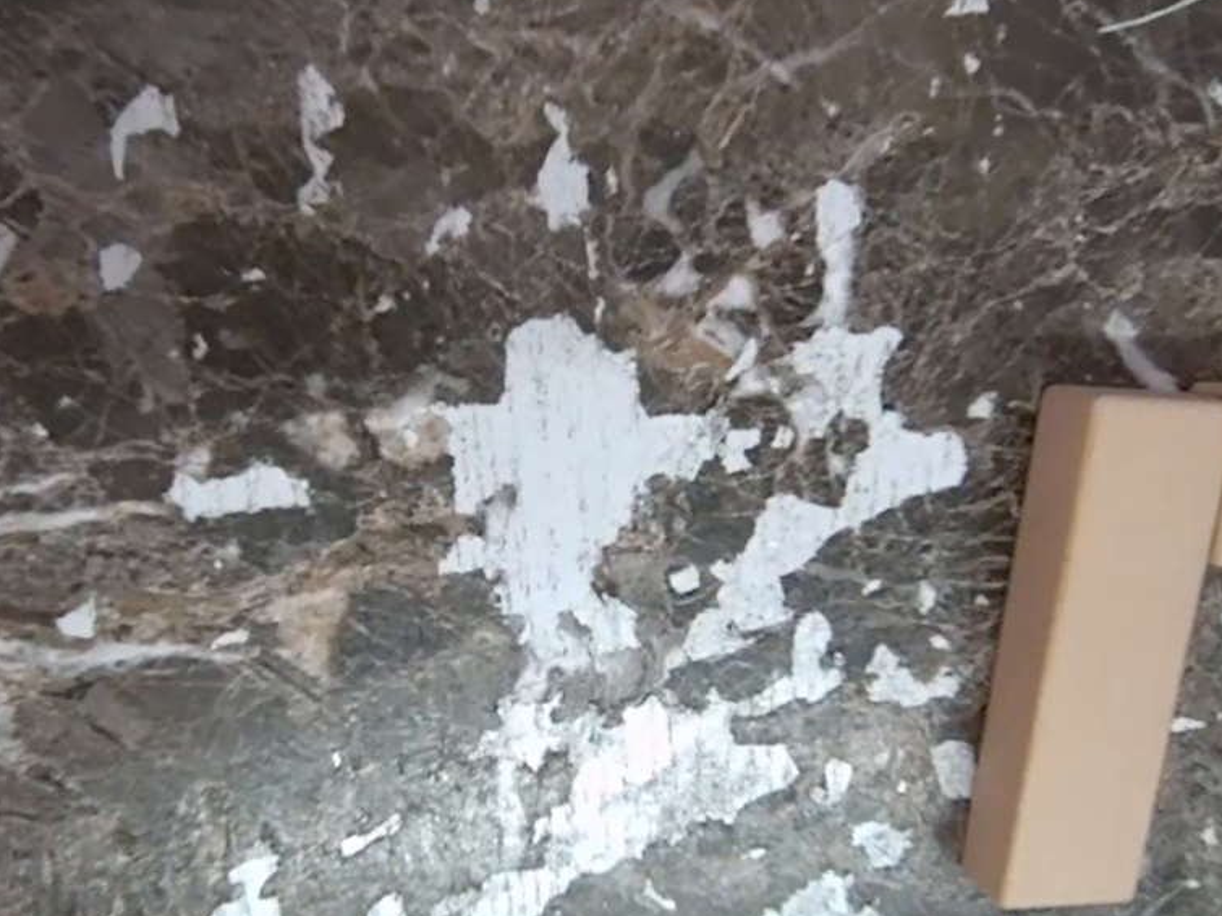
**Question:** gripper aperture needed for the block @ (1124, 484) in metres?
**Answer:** 0.032 m.

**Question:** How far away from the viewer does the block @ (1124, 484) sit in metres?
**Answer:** 0.184 m.

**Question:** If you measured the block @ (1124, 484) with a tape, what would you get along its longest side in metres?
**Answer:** 0.088 m.

